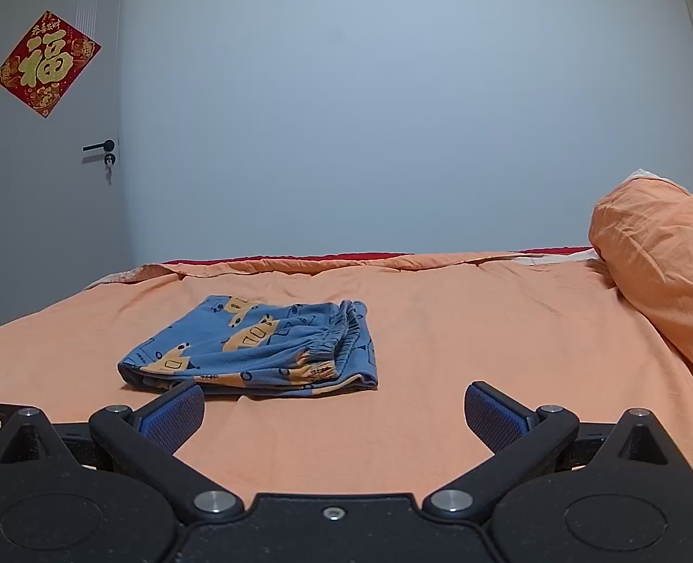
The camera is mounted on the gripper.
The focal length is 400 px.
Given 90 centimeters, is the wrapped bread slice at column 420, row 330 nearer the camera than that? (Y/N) Not in the image
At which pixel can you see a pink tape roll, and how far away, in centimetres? Pink tape roll not visible
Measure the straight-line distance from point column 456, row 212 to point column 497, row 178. 24 centimeters
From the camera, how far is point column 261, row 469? 24 centimeters
